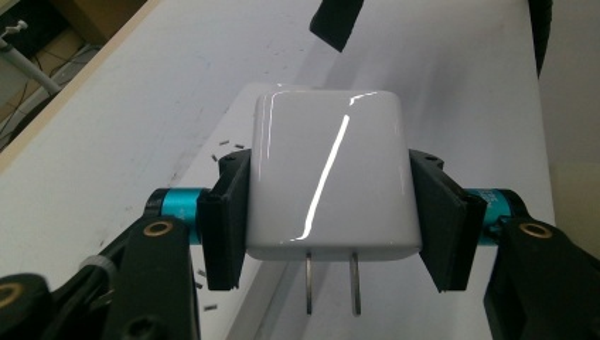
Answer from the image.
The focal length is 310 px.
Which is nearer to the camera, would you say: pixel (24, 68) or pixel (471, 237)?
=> Pixel (471, 237).
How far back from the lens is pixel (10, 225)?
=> 28.8 centimetres.
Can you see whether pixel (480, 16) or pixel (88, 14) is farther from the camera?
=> Pixel (88, 14).
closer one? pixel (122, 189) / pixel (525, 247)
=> Pixel (525, 247).
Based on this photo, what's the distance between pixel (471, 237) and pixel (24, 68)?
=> 204.5 centimetres.
